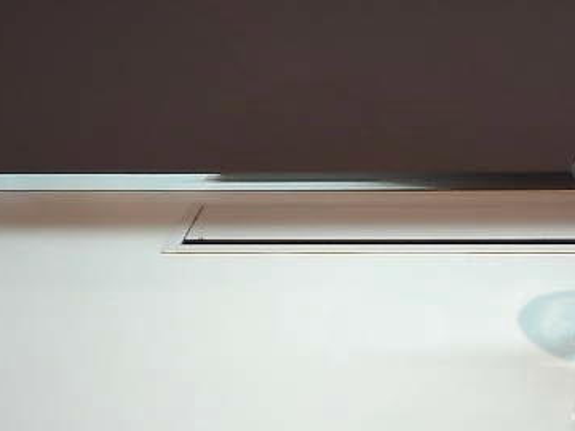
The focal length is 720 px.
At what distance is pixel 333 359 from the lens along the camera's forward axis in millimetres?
457

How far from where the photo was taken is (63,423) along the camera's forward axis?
41.2 centimetres

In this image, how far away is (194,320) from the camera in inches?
20.38

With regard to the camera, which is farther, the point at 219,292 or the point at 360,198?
the point at 360,198

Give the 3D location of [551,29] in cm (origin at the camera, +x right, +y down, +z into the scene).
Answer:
(23.7, -16.7, 65.2)

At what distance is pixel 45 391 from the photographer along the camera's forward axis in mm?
444

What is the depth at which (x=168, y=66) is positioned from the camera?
712 millimetres

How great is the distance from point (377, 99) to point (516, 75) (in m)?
0.131

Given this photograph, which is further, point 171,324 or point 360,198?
point 360,198

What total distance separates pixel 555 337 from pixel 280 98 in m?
0.362

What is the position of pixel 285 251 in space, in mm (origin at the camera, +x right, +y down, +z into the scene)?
(-2, 31, 624)

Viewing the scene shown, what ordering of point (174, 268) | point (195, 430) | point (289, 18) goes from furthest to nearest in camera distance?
point (289, 18) → point (174, 268) → point (195, 430)

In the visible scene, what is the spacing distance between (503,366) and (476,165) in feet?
1.044

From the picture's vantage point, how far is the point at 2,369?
471mm

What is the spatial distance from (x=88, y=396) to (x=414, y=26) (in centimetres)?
43.1

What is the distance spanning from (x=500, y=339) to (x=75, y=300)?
0.312 metres

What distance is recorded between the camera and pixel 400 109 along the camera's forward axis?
702 mm

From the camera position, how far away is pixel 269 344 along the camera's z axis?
48.1 cm

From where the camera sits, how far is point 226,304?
0.537 metres

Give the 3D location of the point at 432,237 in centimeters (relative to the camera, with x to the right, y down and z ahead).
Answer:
(12.8, 1.9, 63.7)

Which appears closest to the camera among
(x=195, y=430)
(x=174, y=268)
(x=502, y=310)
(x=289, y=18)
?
(x=195, y=430)

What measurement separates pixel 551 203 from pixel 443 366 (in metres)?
0.323
